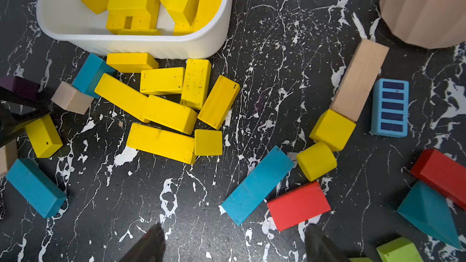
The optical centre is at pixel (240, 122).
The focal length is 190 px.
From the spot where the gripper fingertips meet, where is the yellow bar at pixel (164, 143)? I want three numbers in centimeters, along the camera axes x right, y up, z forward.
(-8.8, 3.0, 14.3)
